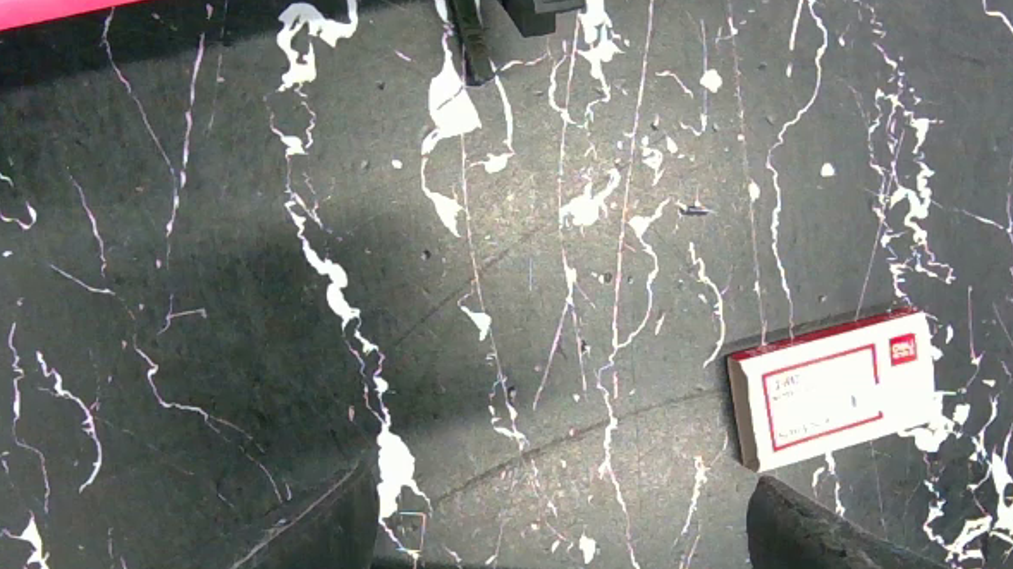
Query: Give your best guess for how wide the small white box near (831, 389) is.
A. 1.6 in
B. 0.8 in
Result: A.
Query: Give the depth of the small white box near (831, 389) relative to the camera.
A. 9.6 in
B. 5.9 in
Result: A.
